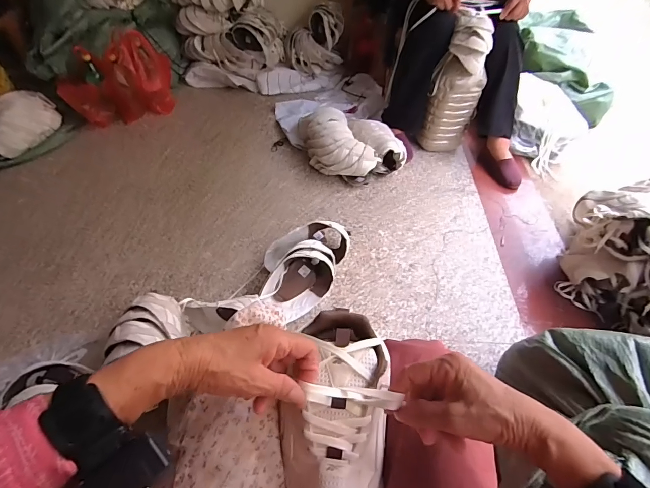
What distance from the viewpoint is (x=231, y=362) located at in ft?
0.959

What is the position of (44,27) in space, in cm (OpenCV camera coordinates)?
(-105.4, -81.2, 133.3)

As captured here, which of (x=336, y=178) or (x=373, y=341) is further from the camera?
(x=336, y=178)

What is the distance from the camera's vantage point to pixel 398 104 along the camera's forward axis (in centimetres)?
134.1

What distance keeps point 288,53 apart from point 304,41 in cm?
15.2

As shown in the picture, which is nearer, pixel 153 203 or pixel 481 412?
pixel 481 412

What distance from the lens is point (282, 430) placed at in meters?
0.384

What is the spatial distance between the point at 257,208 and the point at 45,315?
633 mm

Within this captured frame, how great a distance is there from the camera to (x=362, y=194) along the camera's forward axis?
4.024 ft

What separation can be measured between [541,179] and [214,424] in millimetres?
1418

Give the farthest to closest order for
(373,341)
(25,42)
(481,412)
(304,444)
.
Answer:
(25,42) > (373,341) > (304,444) > (481,412)

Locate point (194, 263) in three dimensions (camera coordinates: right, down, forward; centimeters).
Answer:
(-38.0, 5.6, 102.9)

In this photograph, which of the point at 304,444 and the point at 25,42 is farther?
the point at 25,42

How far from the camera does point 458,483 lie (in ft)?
1.131

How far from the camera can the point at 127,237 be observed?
3.523 ft

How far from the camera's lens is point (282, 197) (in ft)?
3.982

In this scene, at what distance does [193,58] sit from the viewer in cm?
168.7

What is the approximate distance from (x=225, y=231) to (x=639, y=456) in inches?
40.58

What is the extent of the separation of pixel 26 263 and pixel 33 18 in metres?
1.050

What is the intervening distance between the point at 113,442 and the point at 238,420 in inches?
5.34

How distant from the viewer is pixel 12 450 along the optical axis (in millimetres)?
218

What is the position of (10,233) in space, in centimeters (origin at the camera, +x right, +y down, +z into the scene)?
(-96.0, -3.3, 108.2)

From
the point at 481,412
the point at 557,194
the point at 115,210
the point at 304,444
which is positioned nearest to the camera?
the point at 481,412
